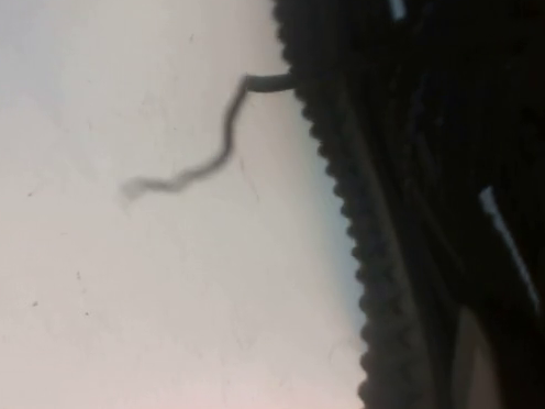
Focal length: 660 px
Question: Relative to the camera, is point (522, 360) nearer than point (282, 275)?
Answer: yes

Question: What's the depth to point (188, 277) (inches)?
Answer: 14.5

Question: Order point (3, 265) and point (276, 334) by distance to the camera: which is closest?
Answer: point (3, 265)

